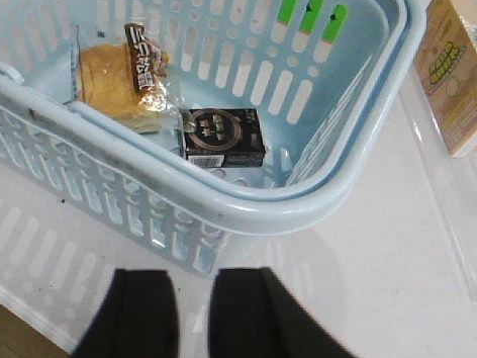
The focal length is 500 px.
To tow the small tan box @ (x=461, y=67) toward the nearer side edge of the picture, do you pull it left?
No
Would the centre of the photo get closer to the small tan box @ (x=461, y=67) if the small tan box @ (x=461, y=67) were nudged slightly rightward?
No
